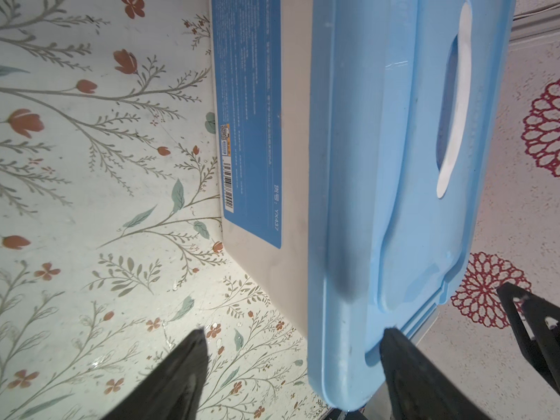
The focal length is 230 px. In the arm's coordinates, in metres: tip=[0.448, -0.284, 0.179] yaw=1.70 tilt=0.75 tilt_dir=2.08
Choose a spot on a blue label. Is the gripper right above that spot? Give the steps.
Blue label: pixel (246, 21)
Spot straight below the gripper: (173, 235)
Offset right in the picture ≈ 0.031 m
Offset up in the picture ≈ 0.144 m
Picture right, in the arm's axes = (cos(yaw), sin(yaw)) = (cos(1.70), sin(1.70)) = (-0.129, 0.992)
Picture up, in the arm's axes = (-sin(yaw), cos(yaw)) = (-0.992, -0.129)
Move = offset right × picture right + offset up × picture up = 0.031 × (-0.129, 0.992) + 0.144 × (-0.992, -0.129) = (-0.147, 0.012) m
Target = tip + move = (0.448, -0.284) + (-0.147, 0.012) = (0.301, -0.272) m
Length of the move = √((-0.147)² + 0.012²) = 0.147 m
Lined up (within 0.02 m)? 0.147 ≥ 0.02, so no
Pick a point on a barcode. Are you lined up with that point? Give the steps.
Barcode: pixel (227, 177)
Spot straight below the gripper: (173, 235)
Offset right in the picture ≈ 0.038 m
Offset up in the picture ≈ 0.051 m
Picture right, in the arm's axes = (cos(yaw), sin(yaw)) = (cos(1.70), sin(1.70)) = (-0.129, 0.992)
Picture up, in the arm's axes = (-sin(yaw), cos(yaw)) = (-0.992, -0.129)
Move = offset right × picture right + offset up × picture up = 0.038 × (-0.129, 0.992) + 0.051 × (-0.992, -0.129) = (-0.055, 0.031) m
Target = tip + move = (0.448, -0.284) + (-0.055, 0.031) = (0.393, -0.253) m
Length of the move = √((-0.055)² + 0.031²) = 0.063 m
Lined up (within 0.02 m)? 0.063 ≥ 0.02, so no
